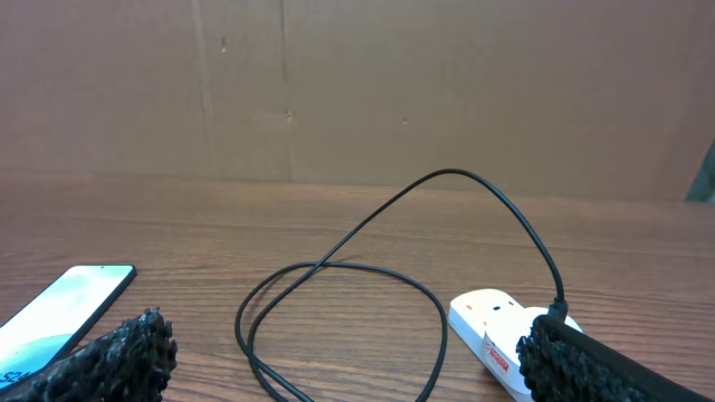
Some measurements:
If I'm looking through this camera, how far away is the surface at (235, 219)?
524 mm

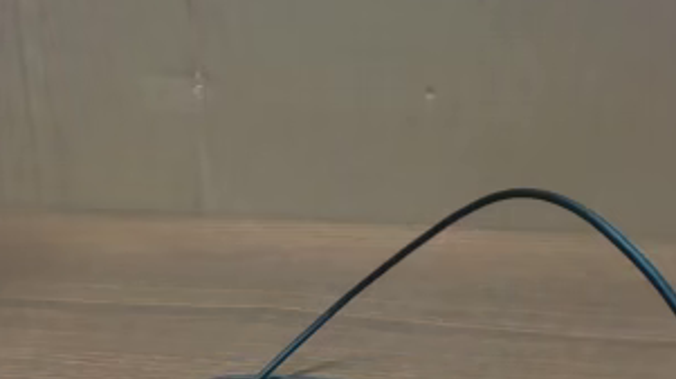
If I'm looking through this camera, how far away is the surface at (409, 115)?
608 mm

